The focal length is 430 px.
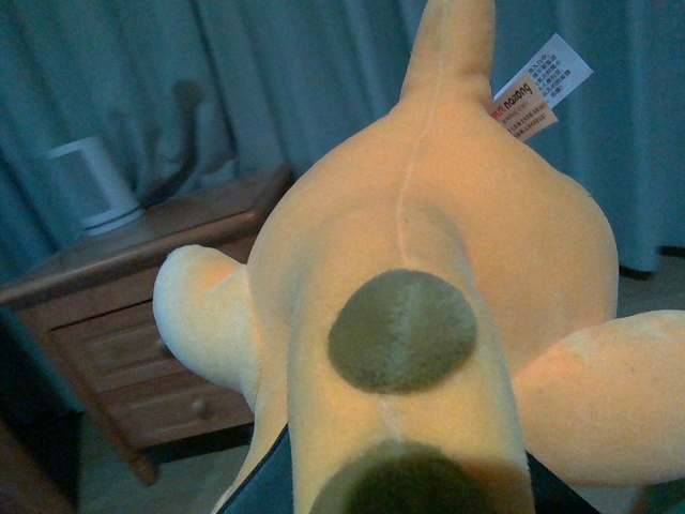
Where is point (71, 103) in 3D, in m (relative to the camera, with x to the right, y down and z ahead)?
(-0.590, -0.345, 0.917)

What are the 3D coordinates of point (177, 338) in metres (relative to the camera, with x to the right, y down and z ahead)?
(-0.063, 0.029, 0.162)

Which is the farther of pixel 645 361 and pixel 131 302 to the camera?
pixel 131 302

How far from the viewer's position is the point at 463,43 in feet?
0.523

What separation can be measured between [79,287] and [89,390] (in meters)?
0.226

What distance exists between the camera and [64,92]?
0.910m

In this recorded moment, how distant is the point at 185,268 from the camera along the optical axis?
0.173m

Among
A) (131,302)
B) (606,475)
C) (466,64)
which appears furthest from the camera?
(131,302)

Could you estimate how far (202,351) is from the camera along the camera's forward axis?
153mm

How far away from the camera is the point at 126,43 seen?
2.899 feet

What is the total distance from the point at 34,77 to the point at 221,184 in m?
0.470

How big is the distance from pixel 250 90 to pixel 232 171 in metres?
0.181

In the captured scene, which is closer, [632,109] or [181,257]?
[181,257]

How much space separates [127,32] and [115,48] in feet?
0.141

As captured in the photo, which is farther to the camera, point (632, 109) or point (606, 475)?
point (632, 109)

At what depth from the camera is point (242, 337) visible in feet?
0.471

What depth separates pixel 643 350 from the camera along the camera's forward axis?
0.362 ft

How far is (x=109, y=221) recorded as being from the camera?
2.818 ft

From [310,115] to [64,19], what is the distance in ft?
1.746

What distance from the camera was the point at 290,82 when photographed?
2.943 feet

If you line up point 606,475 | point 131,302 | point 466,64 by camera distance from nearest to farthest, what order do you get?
point 606,475
point 466,64
point 131,302

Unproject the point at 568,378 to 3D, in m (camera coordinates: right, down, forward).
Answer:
(0.059, 0.030, 0.109)

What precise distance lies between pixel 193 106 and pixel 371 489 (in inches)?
38.84
